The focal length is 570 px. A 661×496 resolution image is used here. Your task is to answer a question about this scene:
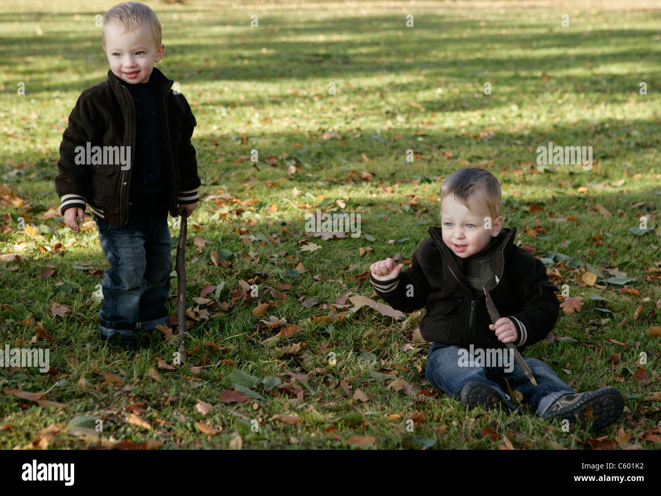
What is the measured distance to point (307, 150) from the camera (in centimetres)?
811

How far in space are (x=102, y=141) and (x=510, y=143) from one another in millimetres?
6857

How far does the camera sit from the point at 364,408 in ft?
9.89

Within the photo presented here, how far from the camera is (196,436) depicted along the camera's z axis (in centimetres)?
271

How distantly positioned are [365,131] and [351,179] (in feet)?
8.88

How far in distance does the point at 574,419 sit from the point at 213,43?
54.7 ft

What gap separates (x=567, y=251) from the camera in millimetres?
5011

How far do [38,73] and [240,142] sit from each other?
7.31 metres

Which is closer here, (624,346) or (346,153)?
(624,346)

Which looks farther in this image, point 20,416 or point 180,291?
point 180,291

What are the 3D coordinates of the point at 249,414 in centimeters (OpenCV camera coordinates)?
(-41, 85, 291)

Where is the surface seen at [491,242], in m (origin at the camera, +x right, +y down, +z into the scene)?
(0.92, -0.03, 3.28)

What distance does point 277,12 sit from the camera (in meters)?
25.5

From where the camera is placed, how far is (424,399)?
3125 mm

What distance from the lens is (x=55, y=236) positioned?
4.88m

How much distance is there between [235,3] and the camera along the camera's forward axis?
28.9 meters

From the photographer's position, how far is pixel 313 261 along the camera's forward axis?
4.75 meters

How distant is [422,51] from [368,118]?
7.83 meters

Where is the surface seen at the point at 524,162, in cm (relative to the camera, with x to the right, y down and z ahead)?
(264, -117, 776)

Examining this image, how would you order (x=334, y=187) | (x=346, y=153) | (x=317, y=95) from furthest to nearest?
(x=317, y=95) → (x=346, y=153) → (x=334, y=187)

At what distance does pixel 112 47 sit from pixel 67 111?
26.4 feet

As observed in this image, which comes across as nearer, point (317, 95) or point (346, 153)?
point (346, 153)
